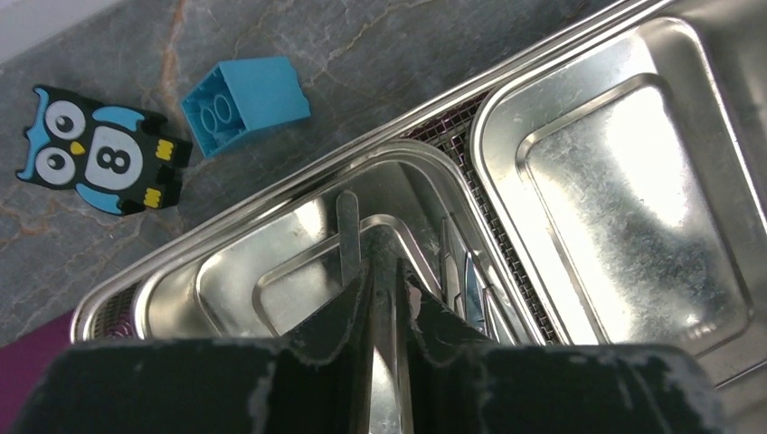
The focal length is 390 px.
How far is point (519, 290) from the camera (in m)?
0.185
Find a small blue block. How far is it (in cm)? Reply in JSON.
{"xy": [246, 99], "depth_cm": 17.4}
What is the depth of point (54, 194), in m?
0.208
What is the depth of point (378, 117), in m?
0.215
